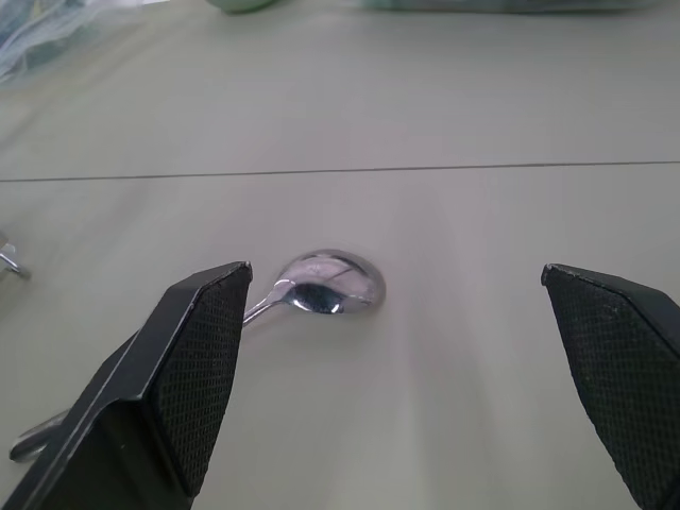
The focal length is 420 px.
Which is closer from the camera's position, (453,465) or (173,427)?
(173,427)

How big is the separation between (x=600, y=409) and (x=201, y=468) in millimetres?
73

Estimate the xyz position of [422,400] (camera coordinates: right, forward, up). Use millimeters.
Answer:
(30, 144, -50)

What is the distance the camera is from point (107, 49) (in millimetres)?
447

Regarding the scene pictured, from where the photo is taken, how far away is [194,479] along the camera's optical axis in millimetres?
66

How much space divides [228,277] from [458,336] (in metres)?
0.103

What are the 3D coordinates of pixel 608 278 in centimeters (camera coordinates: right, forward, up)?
(5.4, 8.2, -0.5)

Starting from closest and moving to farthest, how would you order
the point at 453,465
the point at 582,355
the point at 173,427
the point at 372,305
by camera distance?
the point at 173,427 → the point at 582,355 → the point at 453,465 → the point at 372,305

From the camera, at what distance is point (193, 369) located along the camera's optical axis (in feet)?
0.224

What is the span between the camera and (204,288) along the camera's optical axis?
75 mm

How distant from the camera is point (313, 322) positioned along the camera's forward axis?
0.172m

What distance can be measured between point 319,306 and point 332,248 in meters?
0.035

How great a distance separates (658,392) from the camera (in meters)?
0.064

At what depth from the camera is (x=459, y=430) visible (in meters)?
0.133

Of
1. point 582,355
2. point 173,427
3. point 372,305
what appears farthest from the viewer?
point 372,305

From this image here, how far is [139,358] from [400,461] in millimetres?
99

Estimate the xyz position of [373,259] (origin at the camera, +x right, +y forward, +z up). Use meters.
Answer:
(0.018, 0.192, -0.002)

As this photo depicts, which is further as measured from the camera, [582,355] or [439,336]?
[439,336]

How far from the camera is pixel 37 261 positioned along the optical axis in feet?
0.760

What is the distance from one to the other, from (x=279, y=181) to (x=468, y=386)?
6.22 inches

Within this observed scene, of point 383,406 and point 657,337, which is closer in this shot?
point 657,337

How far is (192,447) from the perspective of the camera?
0.218 ft
